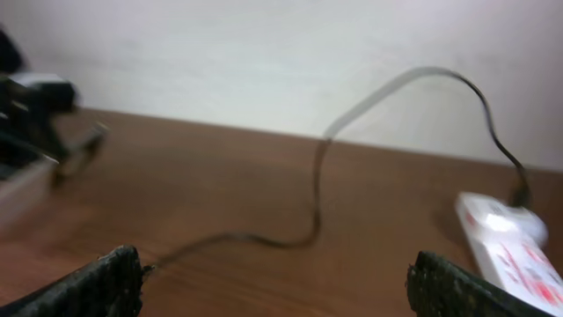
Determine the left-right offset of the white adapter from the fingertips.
Right 24.4 centimetres

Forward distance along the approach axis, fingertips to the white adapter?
17.6 centimetres

